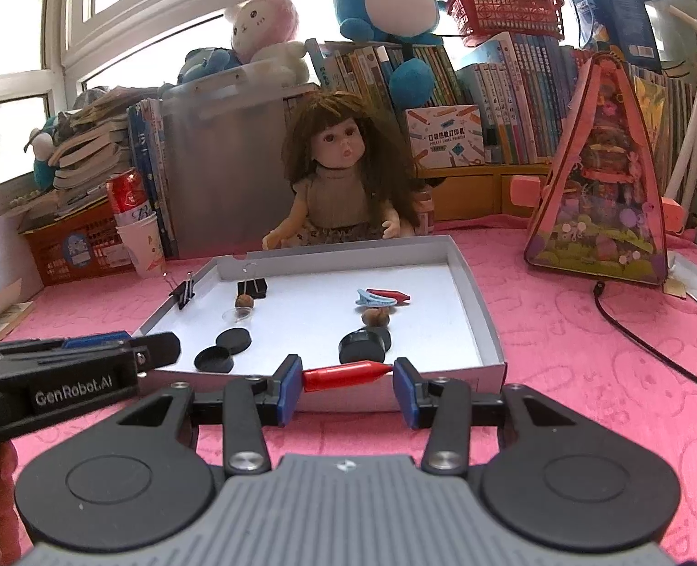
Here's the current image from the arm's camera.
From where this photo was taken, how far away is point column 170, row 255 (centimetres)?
About 54.4 cm
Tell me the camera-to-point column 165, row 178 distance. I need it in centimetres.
About 51.7 cm
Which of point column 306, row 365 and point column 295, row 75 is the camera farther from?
Point column 295, row 75
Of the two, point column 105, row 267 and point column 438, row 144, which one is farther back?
Point column 105, row 267
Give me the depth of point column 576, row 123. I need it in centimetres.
About 25.8 cm
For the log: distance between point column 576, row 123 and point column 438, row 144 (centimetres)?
About 24.5 cm
